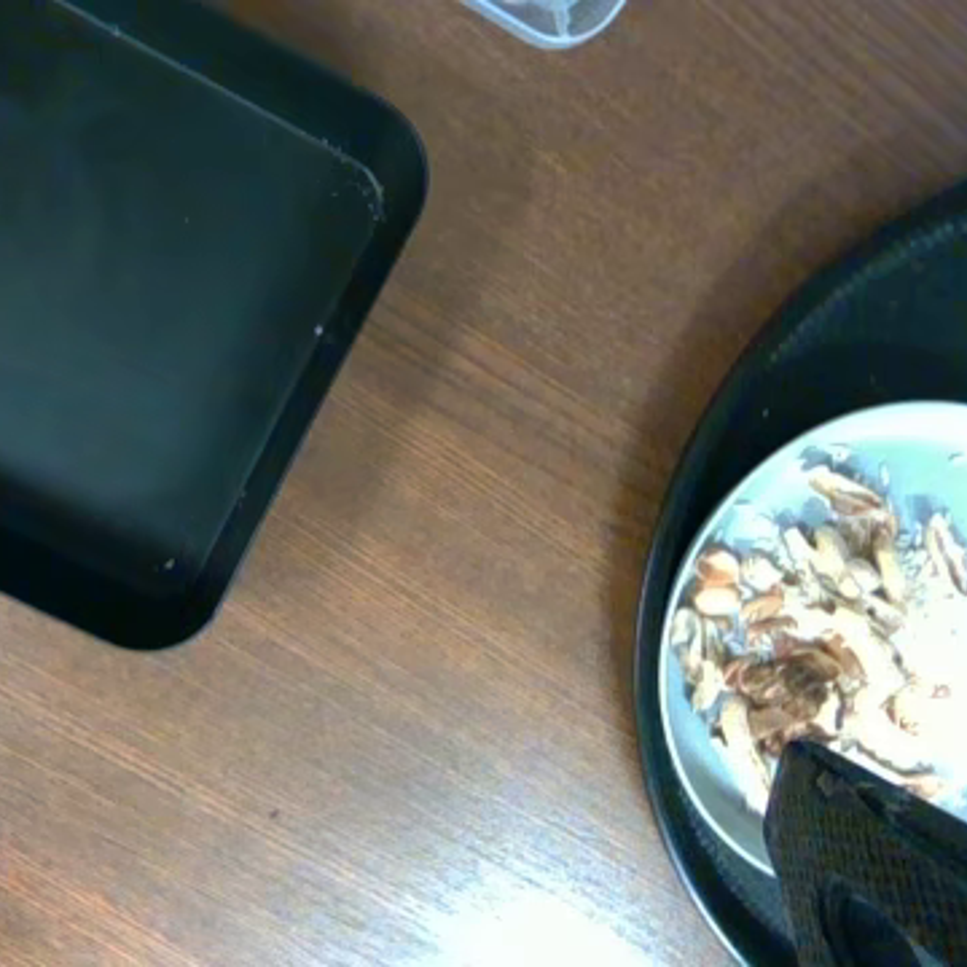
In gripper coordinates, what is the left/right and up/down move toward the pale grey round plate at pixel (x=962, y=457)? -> right: 22.7 cm / down: 6.0 cm
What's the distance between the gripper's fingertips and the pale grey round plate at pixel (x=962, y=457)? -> 32.4 cm
